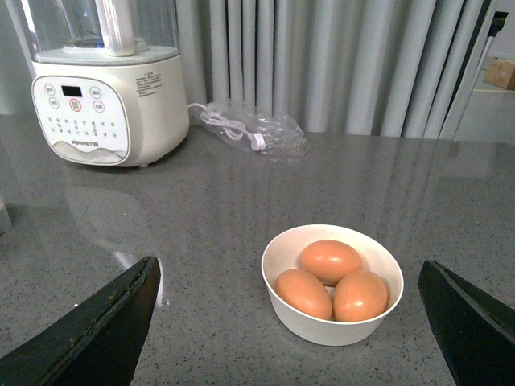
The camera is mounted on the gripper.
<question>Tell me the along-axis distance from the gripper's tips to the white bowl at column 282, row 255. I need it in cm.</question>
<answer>16.0</answer>
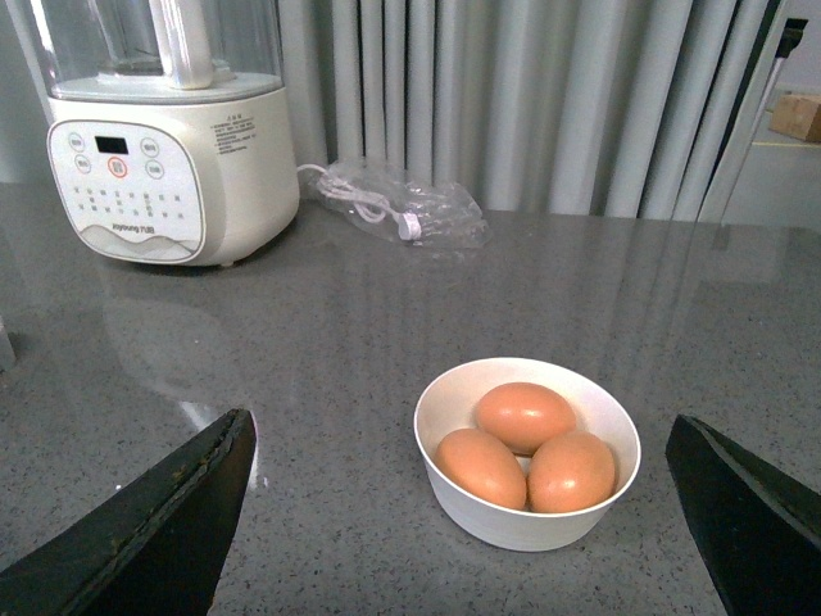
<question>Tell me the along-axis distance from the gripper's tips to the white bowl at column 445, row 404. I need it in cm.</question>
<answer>16.1</answer>
